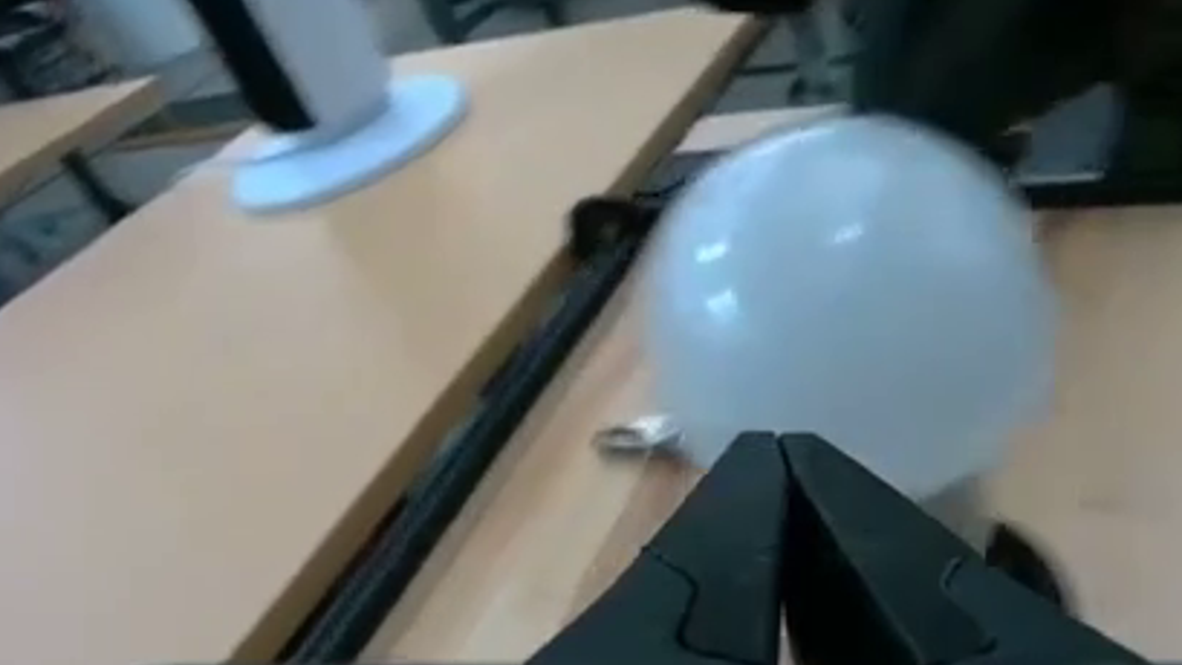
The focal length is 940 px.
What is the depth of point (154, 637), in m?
0.538
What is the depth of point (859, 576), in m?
0.071
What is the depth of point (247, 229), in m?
1.023
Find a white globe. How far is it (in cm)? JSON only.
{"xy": [848, 290], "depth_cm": 12.2}
